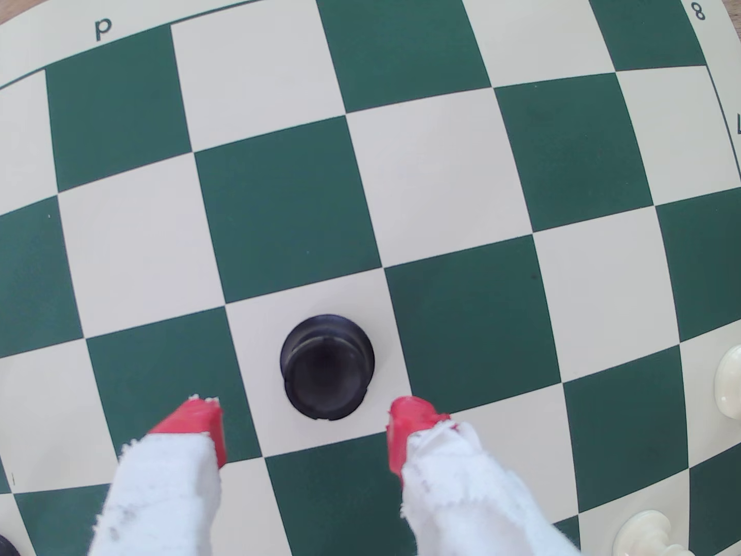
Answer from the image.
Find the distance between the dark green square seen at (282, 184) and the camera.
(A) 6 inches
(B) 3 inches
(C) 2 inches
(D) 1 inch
A

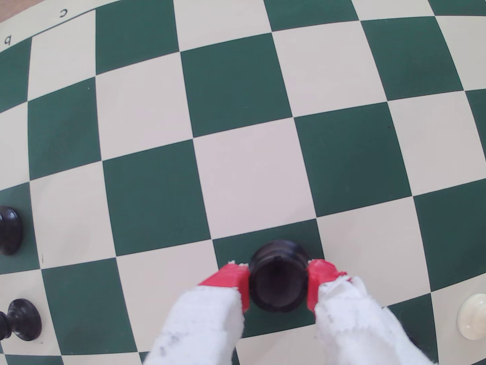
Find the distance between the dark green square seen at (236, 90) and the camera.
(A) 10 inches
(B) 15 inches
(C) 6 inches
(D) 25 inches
C

